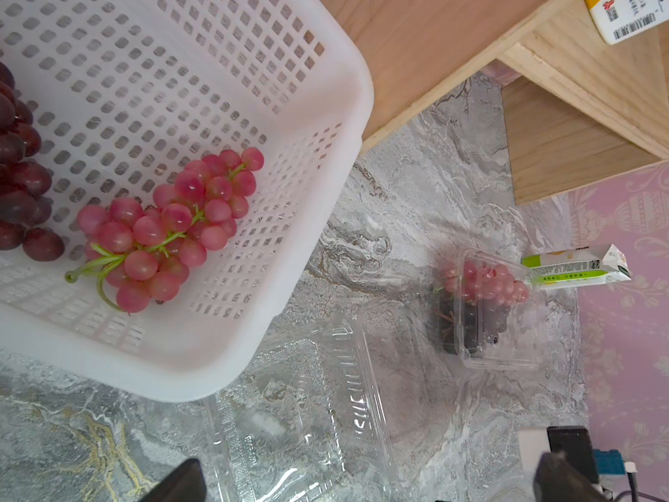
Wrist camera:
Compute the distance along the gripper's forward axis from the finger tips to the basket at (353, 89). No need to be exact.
Close to 0.24 m.
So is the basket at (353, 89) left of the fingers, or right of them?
Left, as far as I can tell.
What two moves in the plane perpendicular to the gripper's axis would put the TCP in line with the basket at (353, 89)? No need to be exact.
Move 0.01 m to the left and 0.09 m up.
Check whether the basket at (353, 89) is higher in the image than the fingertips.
Yes.
